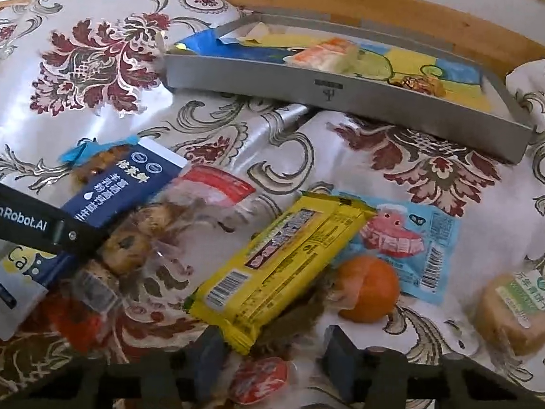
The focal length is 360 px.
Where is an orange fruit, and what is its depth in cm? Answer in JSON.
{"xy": [368, 288], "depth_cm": 17.9}
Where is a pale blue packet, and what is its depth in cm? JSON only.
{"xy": [413, 245], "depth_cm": 21.1}
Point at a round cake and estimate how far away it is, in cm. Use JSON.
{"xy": [513, 310], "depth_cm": 15.9}
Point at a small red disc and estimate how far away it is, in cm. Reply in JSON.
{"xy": [260, 381], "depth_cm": 13.6}
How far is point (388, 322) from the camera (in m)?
0.18
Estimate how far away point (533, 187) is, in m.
0.23
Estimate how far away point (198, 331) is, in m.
0.17
